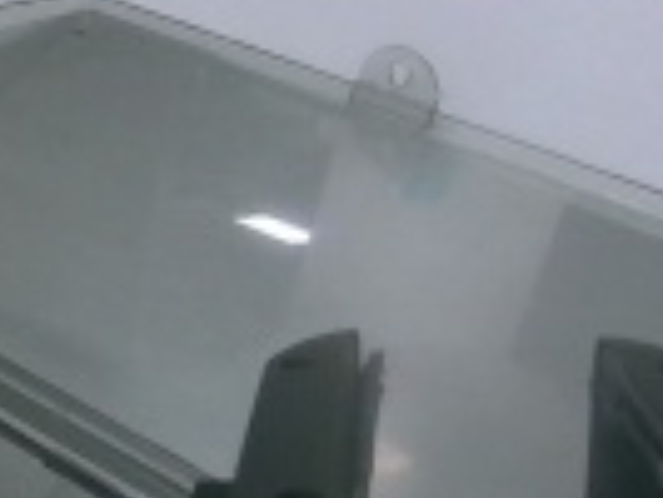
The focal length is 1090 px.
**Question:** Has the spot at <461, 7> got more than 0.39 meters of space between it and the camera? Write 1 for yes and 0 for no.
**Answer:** 0

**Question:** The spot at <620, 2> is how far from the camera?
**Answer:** Roughly 0.270 meters from the viewpoint.

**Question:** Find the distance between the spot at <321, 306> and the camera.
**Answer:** Around 0.197 meters.

